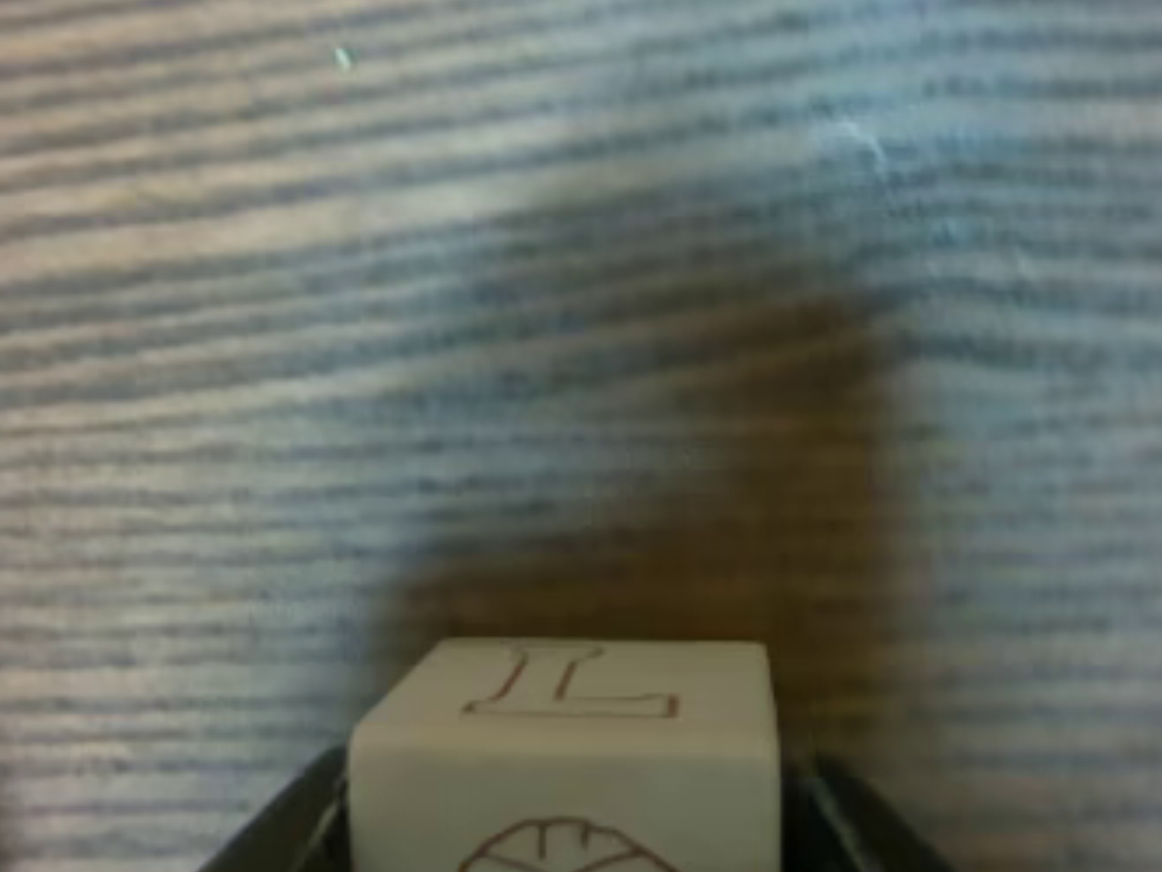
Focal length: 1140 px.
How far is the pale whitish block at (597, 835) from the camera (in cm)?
7.7
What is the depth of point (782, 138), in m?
0.10
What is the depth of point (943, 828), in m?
0.10
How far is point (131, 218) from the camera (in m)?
0.11
